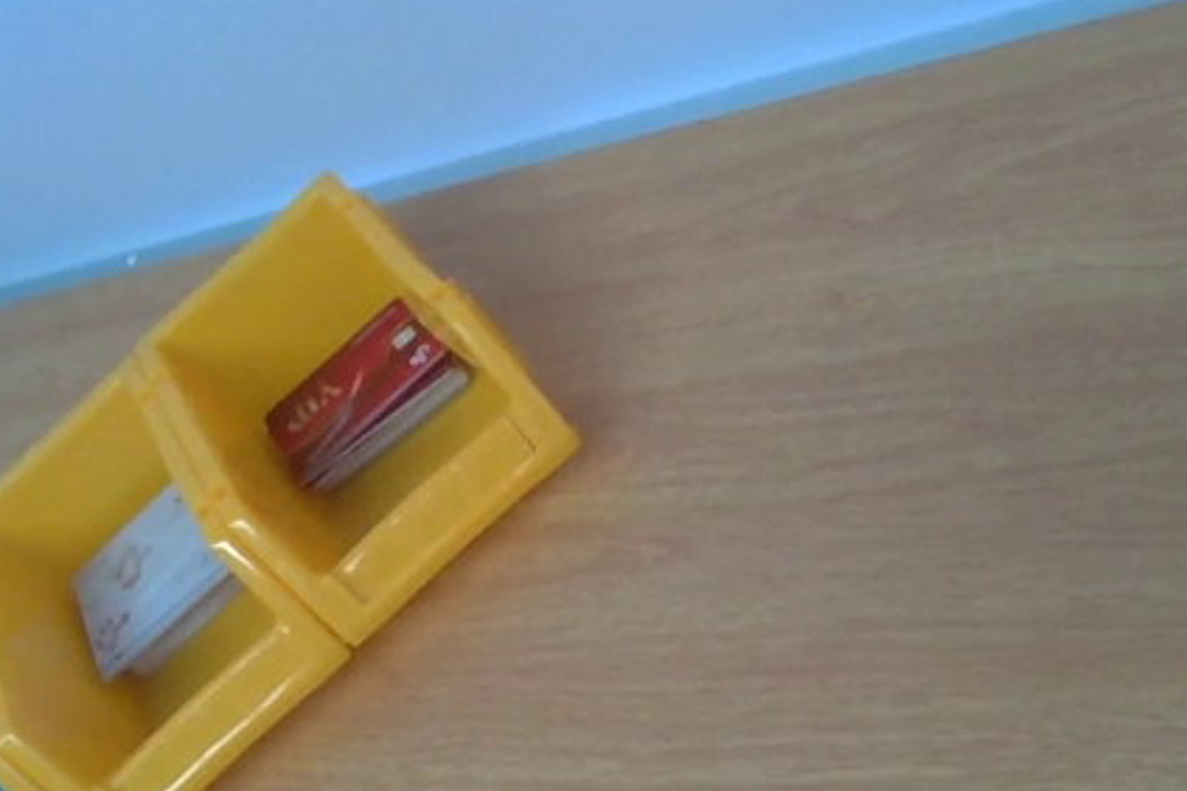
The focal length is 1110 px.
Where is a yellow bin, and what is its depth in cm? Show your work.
Location: (360, 548)
Opposite edges: (216, 523), (466, 297)
Size in pixels = √((466 − 216)² + (523 − 297)²) = 337 px
Real size ≈ 12.5 cm
Distance from the camera = focal length × real size ÷ size in pixels = 1110 × 12.5 ÷ 337 = 41.2 cm
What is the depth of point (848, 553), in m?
0.38
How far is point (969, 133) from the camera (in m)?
0.44
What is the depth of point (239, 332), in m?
0.49
